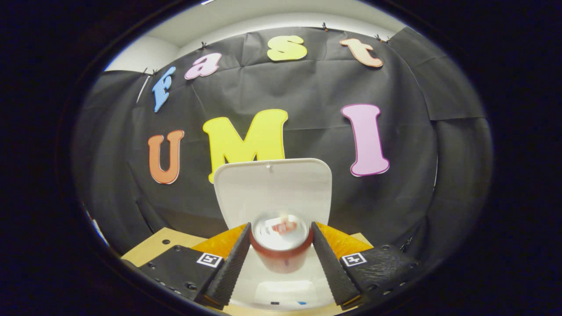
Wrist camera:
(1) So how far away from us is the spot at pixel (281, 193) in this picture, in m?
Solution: 0.207 m
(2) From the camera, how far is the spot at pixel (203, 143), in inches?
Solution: 19.8 in
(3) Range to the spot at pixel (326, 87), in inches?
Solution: 17.6 in
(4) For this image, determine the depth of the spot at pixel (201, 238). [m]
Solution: 0.543 m
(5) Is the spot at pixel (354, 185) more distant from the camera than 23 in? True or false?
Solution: false
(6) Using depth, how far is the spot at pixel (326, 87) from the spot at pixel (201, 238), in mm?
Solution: 982 mm
